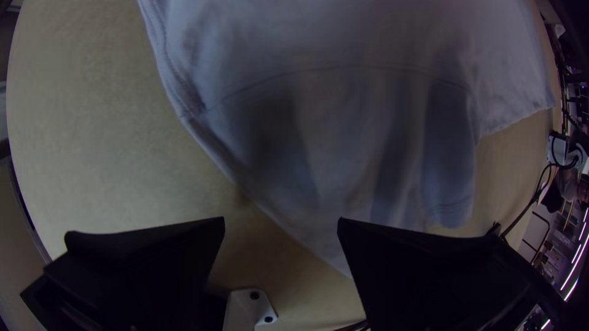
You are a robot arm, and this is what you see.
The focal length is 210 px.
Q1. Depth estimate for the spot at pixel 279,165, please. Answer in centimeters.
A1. 11.8

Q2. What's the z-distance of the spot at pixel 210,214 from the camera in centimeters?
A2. 12.4

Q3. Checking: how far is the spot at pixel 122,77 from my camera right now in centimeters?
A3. 9.7

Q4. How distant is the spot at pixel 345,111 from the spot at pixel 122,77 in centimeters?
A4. 14.0

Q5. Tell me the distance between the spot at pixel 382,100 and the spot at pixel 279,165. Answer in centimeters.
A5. 7.4

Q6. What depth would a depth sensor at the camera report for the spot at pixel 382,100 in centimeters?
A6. 11.3

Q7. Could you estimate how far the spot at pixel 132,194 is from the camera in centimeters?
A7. 11.7

